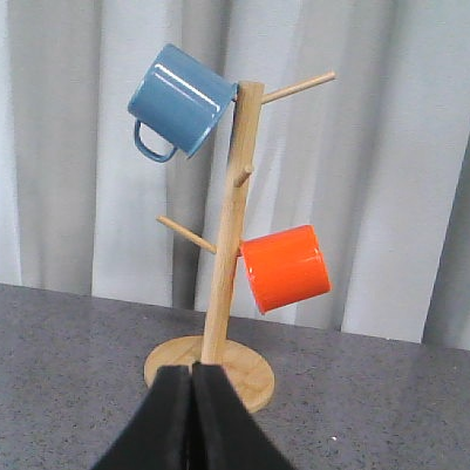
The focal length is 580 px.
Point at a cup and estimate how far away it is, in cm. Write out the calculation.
Location: (181, 99)
Edge pixels: (139, 85), (209, 132)
Apparent span = √((209 − 139)² + (132 − 85)²) = 84 px
Physical span ≈ 6.8 cm
Depth = focal length × physical span ÷ apparent span = 580 × 6.8 ÷ 84 = 47.0 cm
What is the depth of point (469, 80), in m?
0.570
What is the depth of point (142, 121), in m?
0.487
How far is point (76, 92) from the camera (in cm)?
66.7
